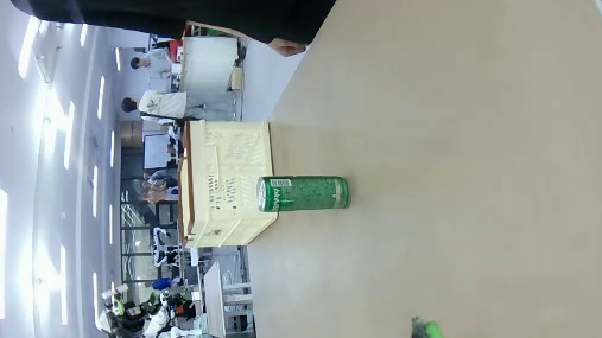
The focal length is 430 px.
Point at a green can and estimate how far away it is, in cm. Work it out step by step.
Position in the image: (282, 192)
Endpoints: (303, 175), (304, 209)
Apparent size = √((304 - 303)² + (209 - 175)²) = 34 px
Physical size ≈ 4.9 cm
Depth = focal length · physical size / apparent size = 430 · 4.9 / 34 = 62.0 cm
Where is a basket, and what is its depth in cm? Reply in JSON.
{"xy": [228, 154], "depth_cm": 95.6}
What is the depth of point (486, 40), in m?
0.363
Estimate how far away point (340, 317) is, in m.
0.682
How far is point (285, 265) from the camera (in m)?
0.945
